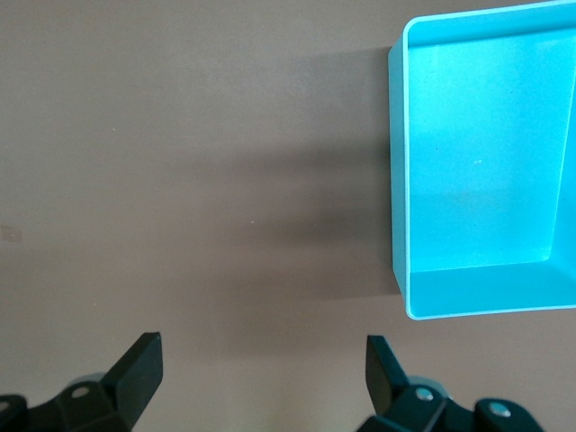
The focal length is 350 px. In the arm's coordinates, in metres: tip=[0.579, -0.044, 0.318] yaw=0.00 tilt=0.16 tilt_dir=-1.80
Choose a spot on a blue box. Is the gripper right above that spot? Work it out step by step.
Blue box: pixel (482, 116)
Where the gripper would land: (288, 198)
Error right in the image ≈ 0.245 m
Error up in the image ≈ 0.105 m
Image right, in the arm's axes = (cos(yaw), sin(yaw)) = (cos(0.00), sin(0.00)) = (1.000, 0.000)
Image up, in the arm's axes = (-sin(yaw), cos(yaw)) = (0.000, 1.000)
Move = error right × image right + error up × image up = 0.245 × (1.000, 0.000) + 0.105 × (0.000, 1.000) = (0.245, 0.105) m
New position = tip + move = (0.579, -0.044) + (0.245, 0.105) = (0.824, 0.061) m
Distance to move = √(0.245² + 0.105²) = 0.267 m
Lined up (within 0.02 m)? 0.267 ≥ 0.02, so no
